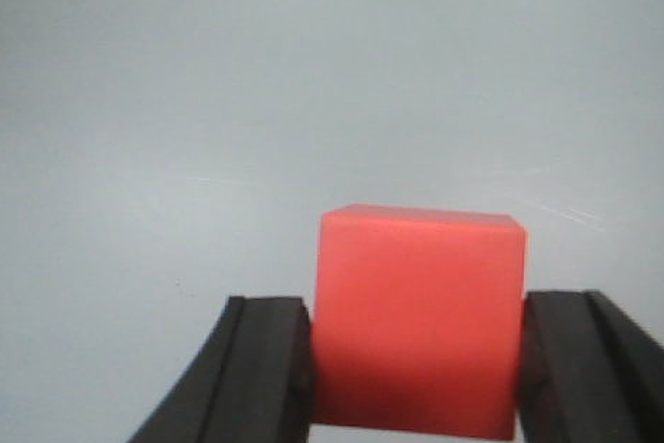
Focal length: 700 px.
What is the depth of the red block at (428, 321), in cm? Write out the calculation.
Real size ≈ 3.1 cm
Endpoints: (315, 313), (519, 328)
Apparent size = sqrt((519 - 315)^2 + (328 - 313)^2) = 205 px
Depth = focal length * real size / apparent size = 700 * 3.1 / 205 = 10.6 cm
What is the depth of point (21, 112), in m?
1.31
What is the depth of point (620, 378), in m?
0.09
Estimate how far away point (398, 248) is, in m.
0.10
